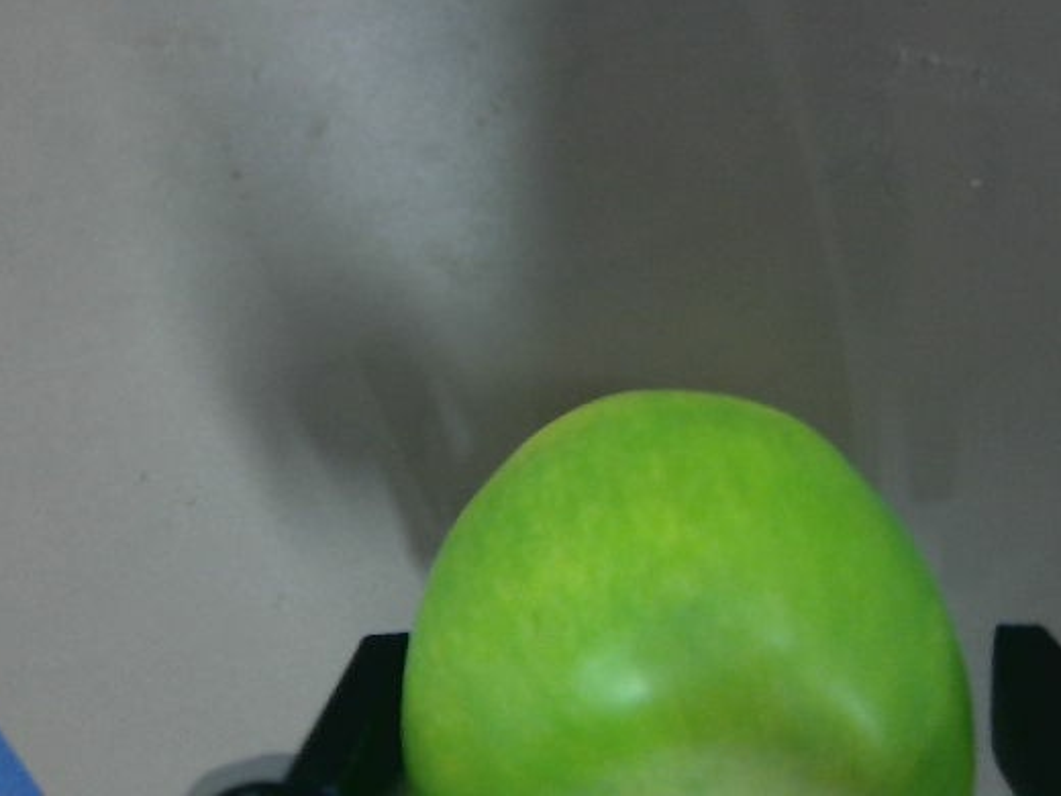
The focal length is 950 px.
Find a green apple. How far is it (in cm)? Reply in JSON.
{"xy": [676, 603], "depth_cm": 11.7}
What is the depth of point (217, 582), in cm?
16.7
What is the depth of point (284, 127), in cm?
14.3
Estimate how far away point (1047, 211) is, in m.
0.151
